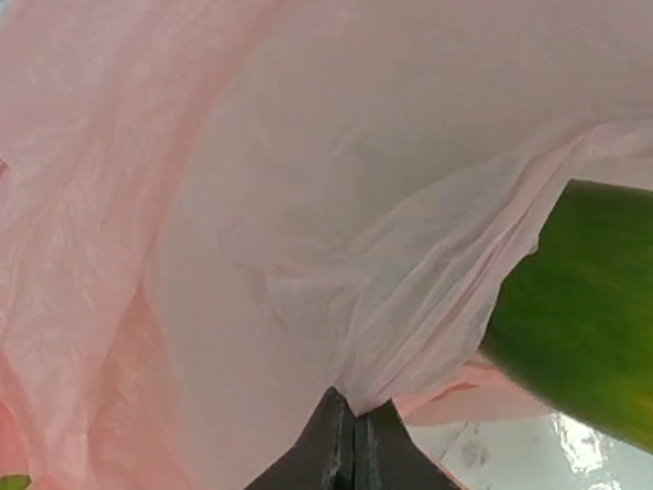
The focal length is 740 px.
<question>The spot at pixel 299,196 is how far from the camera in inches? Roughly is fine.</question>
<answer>11 in</answer>
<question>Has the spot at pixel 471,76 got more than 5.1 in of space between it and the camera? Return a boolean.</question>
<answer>True</answer>
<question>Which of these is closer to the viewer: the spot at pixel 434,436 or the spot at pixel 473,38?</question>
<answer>The spot at pixel 473,38</answer>
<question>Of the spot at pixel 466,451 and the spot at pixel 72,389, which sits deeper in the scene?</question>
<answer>The spot at pixel 466,451</answer>
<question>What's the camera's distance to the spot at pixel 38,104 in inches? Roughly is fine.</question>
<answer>11 in</answer>
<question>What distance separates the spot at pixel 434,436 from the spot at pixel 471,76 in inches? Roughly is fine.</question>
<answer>6 in</answer>
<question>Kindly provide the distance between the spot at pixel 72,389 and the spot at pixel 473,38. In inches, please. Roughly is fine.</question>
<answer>8 in</answer>
